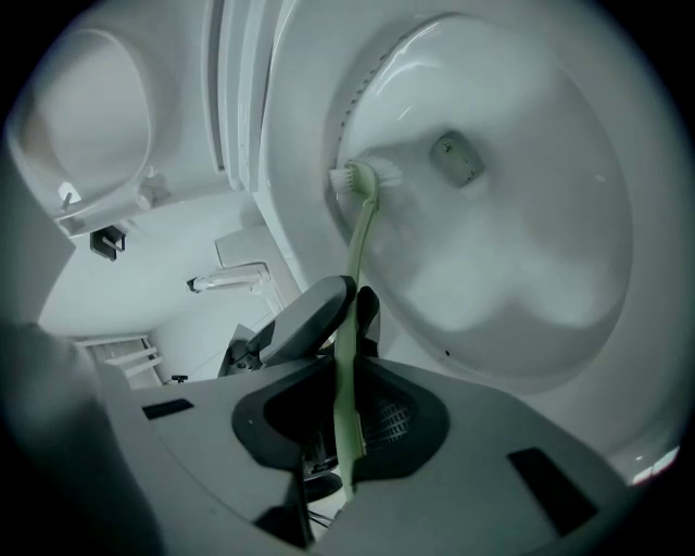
Am I right that point 257,318 is closer to the camera than point 260,274, or not?
Answer: no
the depth at point 264,312 in millimeters? Leave out the unit.
Answer: 2704
I'd like the distance from the camera to point 277,217. Use millimeters. Leave out the unit.
Answer: 208
If I'm looking through this camera, how far away is point 451,180 in millimeters? Leave out the unit.
Answer: 248
